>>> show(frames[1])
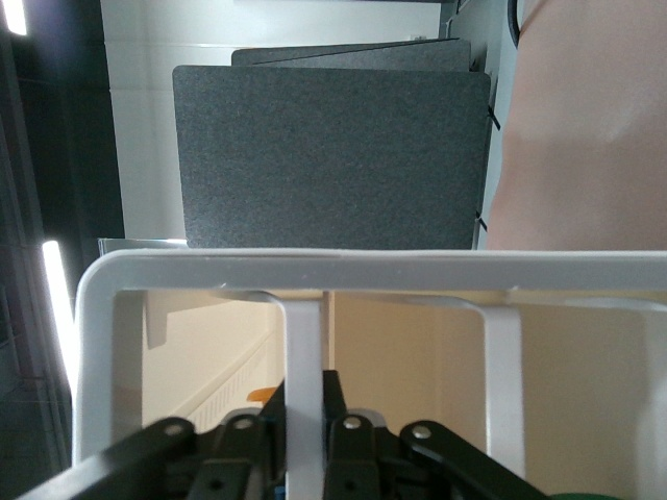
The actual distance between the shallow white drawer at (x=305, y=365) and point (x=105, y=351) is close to 6 centimetres.
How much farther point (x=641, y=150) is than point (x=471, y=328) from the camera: 14 centimetres.
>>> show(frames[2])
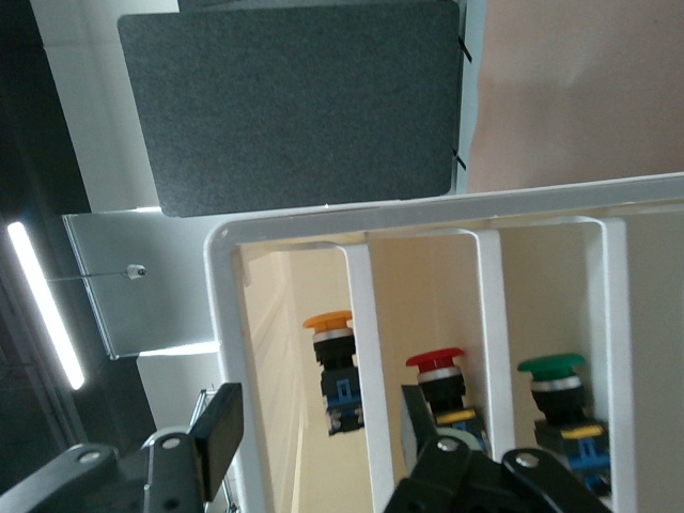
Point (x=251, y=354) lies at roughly 20 centimetres from the camera.
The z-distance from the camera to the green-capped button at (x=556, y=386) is 24 centimetres.
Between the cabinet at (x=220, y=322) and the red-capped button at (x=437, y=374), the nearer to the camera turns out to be the cabinet.
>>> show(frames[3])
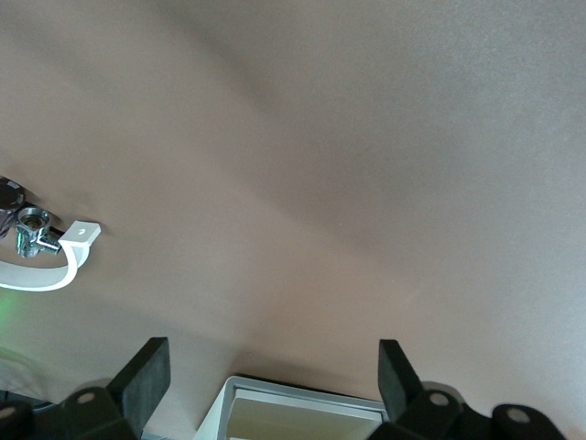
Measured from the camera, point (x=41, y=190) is 29 centimetres away.
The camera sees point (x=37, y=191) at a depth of 29 centimetres.
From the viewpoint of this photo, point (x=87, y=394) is 10 centimetres away.
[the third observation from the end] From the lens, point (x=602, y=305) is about 14 centimetres away.
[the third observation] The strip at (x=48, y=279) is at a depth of 36 centimetres.
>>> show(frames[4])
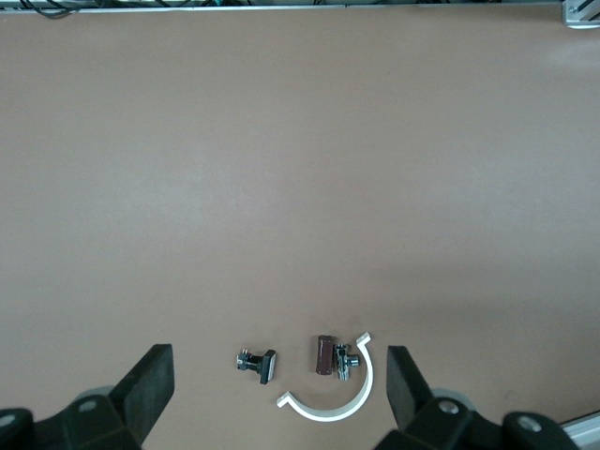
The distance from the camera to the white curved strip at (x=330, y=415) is 62 centimetres.
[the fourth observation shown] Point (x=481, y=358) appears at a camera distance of 63 centimetres.
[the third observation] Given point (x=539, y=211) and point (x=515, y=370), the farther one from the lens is point (x=515, y=370).
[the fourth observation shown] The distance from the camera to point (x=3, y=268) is 65 centimetres.
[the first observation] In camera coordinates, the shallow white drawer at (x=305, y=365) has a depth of 13 centimetres.
